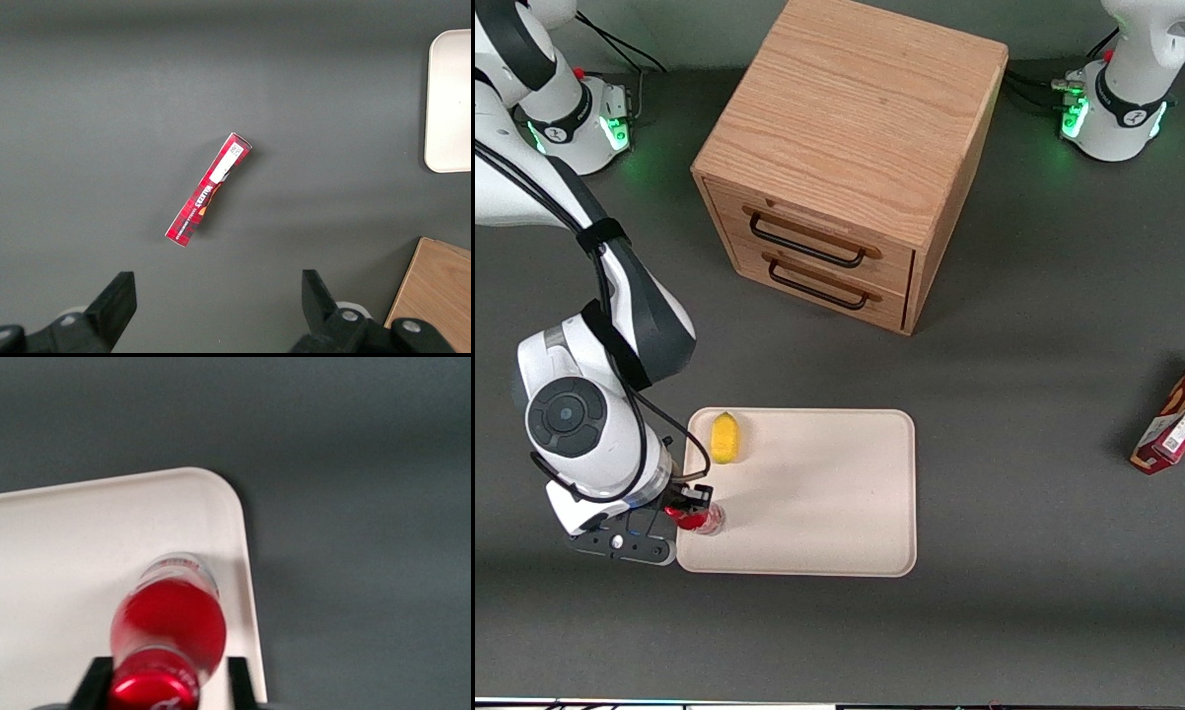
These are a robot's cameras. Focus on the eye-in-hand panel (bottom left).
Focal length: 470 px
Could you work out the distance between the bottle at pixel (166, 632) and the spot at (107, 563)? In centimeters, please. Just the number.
16.0
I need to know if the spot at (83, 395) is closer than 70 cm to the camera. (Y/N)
Y
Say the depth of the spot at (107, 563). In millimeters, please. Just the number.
305
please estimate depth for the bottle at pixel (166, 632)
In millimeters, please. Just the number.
157
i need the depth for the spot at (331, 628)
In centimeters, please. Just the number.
32.0
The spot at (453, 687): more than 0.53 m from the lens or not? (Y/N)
N
